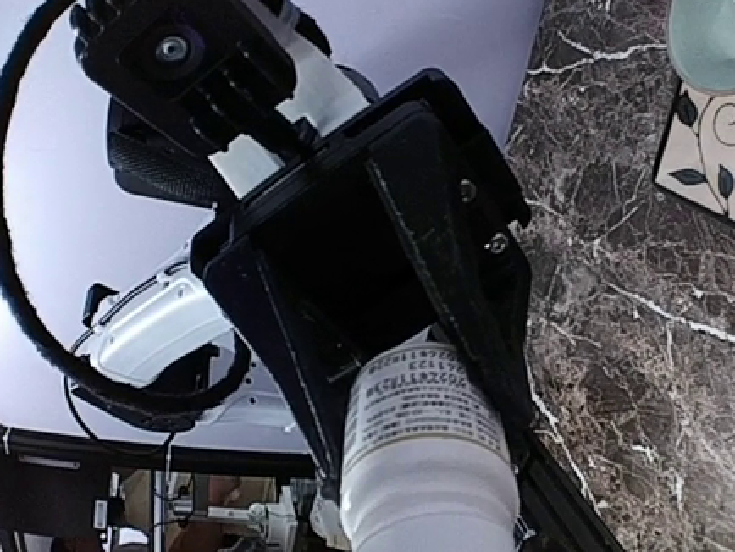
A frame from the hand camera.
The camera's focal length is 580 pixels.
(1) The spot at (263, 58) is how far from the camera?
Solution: around 12.8 centimeters
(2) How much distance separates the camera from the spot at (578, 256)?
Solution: around 54.4 centimeters
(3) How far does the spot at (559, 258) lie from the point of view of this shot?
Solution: around 57.6 centimeters
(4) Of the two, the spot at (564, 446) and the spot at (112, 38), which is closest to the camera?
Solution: the spot at (112, 38)
